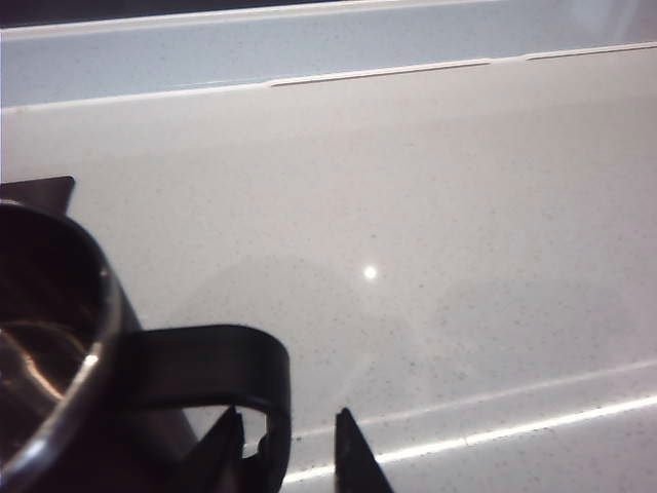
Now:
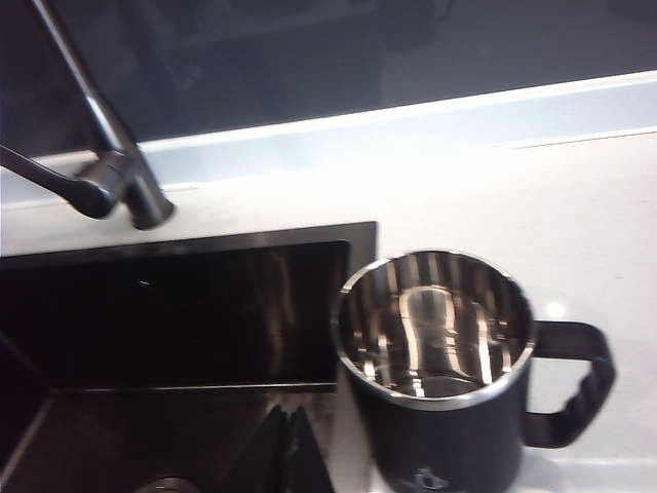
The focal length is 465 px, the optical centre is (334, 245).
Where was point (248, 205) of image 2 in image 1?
out of view
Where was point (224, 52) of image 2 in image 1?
out of view
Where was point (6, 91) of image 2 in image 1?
out of view
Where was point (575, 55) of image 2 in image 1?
out of view
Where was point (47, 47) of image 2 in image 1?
out of view
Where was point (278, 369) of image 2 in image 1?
out of view
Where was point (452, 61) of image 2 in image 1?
out of view
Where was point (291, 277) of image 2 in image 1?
out of view
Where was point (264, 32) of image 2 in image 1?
out of view
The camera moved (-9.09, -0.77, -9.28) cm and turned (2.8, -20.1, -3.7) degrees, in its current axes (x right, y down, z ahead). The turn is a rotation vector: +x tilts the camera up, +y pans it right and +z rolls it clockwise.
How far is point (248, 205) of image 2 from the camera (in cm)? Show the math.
Same point in image 1: out of view, so can't triangulate
Depth by eye ~ 49.5 cm
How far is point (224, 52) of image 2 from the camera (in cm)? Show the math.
Same point in image 1: out of view, so can't triangulate
Depth by eye ~ 46.9 cm
